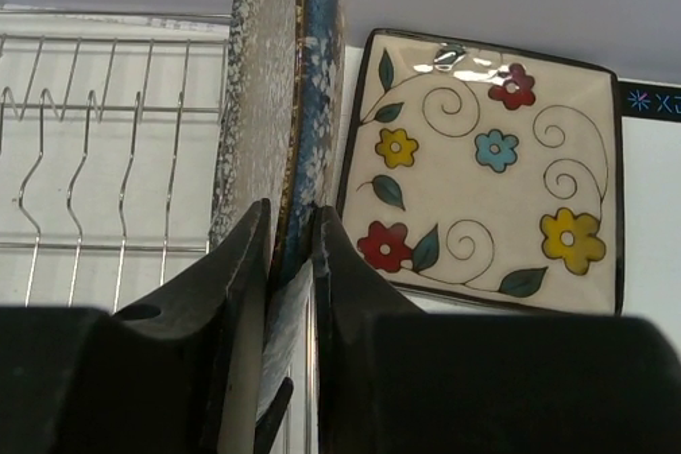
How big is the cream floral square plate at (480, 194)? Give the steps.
Real size ≈ 21.3 cm
Opposite edges: (347, 153), (622, 192)
Size in the image = √((622 - 347)² + (192 - 153)²) = 278 px
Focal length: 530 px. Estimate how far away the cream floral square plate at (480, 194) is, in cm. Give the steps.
Distance = focal length × real size / size in the image = 530 × 21.3 / 278 = 40.6 cm
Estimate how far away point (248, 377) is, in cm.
9.3
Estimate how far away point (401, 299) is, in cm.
7.9
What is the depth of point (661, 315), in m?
0.39
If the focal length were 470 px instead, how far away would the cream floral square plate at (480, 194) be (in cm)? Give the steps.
Distance = focal length × real size / size in the image = 470 × 21.3 / 278 = 36.0 cm
